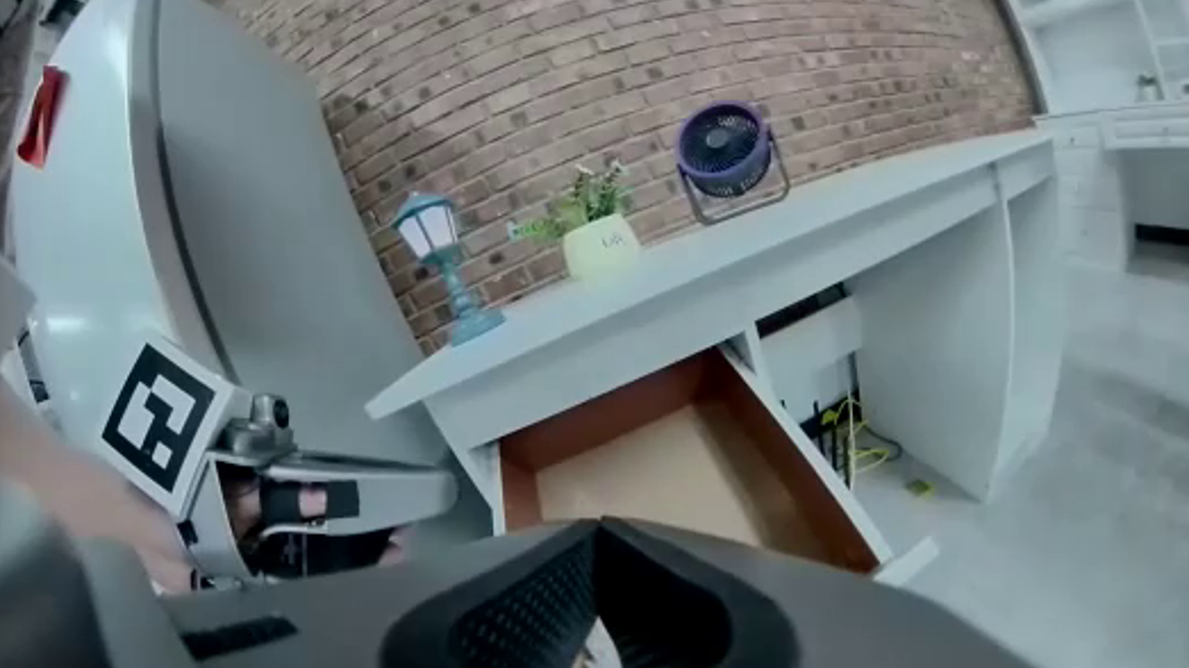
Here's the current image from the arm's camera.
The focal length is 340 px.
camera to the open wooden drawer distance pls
400 millimeters
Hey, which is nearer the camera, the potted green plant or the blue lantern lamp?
The blue lantern lamp
